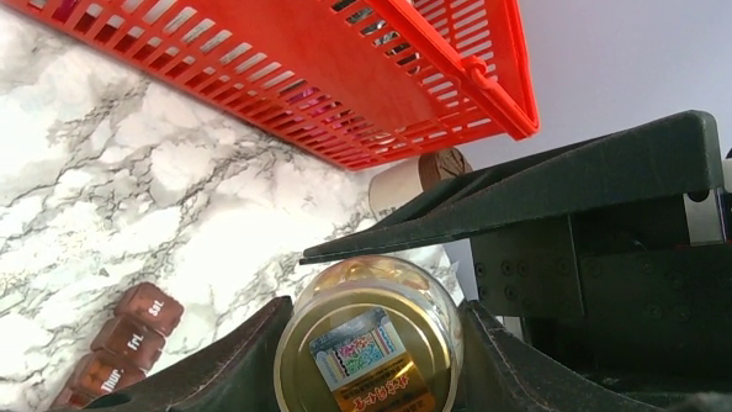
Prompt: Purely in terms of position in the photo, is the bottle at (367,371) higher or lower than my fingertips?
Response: Lower

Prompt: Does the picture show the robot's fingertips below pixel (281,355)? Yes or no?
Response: No

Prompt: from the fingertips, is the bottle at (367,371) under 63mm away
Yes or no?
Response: Yes

